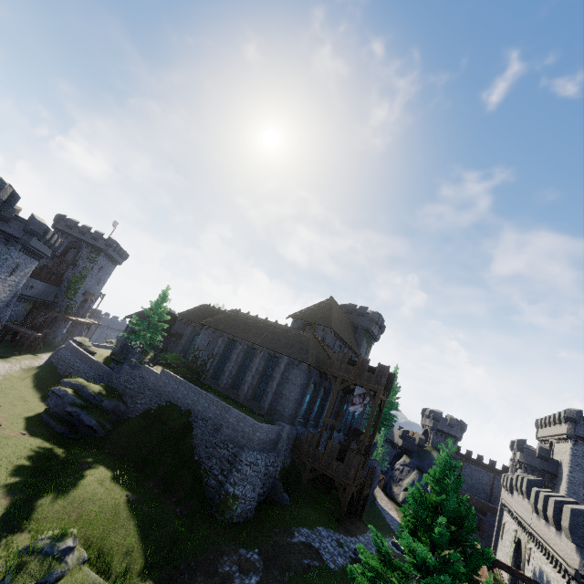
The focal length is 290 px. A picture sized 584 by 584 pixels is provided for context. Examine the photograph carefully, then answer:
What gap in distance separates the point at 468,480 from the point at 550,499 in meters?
43.0

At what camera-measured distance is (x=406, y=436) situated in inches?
2343

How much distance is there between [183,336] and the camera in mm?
41375

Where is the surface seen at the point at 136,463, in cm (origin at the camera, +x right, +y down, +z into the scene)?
(-1217, 1339, 2284)

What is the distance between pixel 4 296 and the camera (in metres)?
36.3

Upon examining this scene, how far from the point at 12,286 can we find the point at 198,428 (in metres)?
32.5

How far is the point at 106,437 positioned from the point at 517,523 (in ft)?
145

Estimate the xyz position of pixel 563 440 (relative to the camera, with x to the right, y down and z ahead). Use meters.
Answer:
(41.43, 22.63, 44.56)

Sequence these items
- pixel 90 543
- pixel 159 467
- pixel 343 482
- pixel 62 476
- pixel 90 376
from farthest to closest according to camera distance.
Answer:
pixel 90 376 → pixel 343 482 → pixel 159 467 → pixel 62 476 → pixel 90 543

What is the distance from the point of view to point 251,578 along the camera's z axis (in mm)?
15773

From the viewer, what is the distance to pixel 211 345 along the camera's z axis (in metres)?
34.7

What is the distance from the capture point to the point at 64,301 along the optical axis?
184 ft

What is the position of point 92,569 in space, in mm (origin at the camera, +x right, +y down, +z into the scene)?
(-9714, 13537, 14227)

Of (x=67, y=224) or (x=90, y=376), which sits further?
(x=67, y=224)

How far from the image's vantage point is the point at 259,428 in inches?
891

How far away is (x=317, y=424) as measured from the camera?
33.0 metres

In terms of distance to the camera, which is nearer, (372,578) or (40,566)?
(372,578)

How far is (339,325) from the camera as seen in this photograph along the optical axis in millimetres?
42906

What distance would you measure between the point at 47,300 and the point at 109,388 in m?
34.0

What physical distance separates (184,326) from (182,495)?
82.0 ft

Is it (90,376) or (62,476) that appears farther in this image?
(90,376)

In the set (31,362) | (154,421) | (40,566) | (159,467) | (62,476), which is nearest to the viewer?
(40,566)

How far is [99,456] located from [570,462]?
5833 cm
